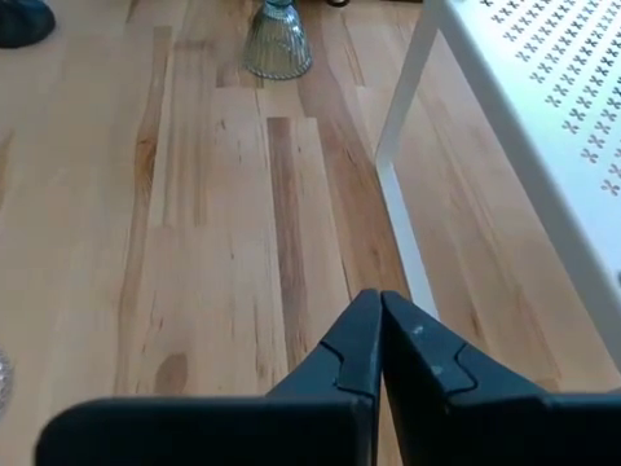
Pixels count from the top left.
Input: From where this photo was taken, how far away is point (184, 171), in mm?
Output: About 329 mm
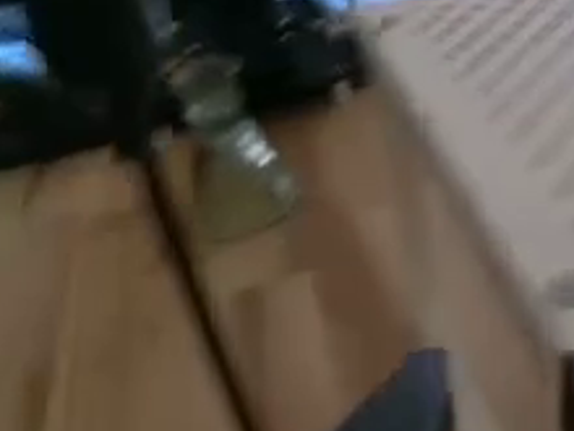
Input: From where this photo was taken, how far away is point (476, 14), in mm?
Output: About 303 mm
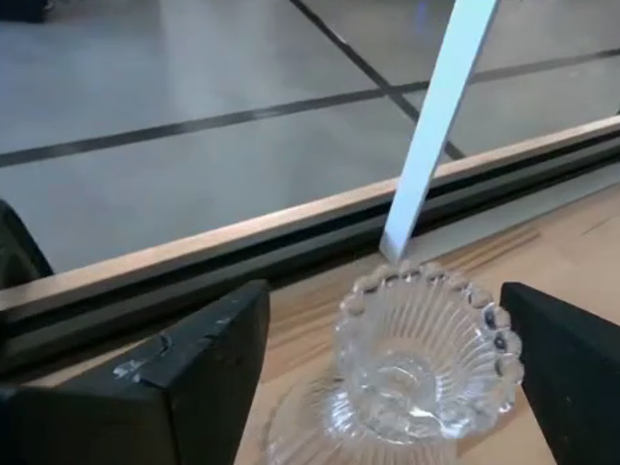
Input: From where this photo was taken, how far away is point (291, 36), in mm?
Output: About 2272 mm
